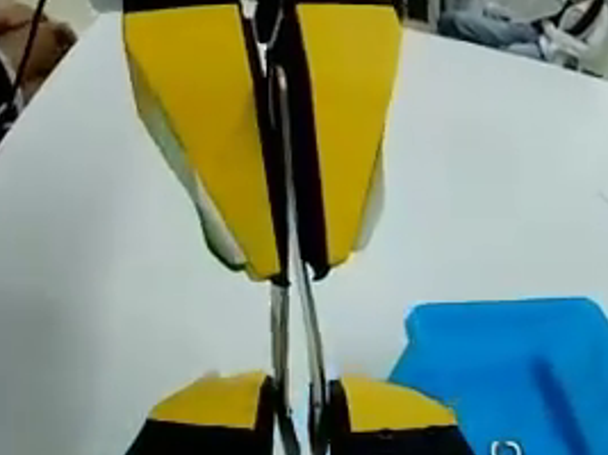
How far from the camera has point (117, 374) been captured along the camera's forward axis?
0.208 meters

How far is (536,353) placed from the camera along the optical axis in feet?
0.822

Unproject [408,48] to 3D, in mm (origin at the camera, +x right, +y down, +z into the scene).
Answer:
(156, -262, 666)

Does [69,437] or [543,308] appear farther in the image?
[543,308]

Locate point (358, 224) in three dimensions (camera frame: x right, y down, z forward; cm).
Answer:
(0.9, -0.1, 8.3)

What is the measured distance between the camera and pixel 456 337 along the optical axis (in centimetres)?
22.0

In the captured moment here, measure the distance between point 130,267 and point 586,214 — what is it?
1.301 ft

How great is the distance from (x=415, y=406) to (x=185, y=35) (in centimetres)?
8.4

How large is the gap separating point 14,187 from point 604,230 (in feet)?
1.604

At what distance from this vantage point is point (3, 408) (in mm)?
175

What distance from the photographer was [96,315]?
229mm

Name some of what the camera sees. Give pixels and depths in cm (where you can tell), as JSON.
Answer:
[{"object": "container", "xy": [577, 401], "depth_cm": 22.7}, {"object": "thin metal tweezers", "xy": [285, 312]}]

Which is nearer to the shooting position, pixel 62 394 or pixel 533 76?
pixel 62 394

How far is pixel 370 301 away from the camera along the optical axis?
0.916ft

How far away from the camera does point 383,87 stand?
0.085 meters

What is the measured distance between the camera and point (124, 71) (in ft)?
1.428

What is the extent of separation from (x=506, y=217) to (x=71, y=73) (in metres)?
0.420

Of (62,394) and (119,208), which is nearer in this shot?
(62,394)
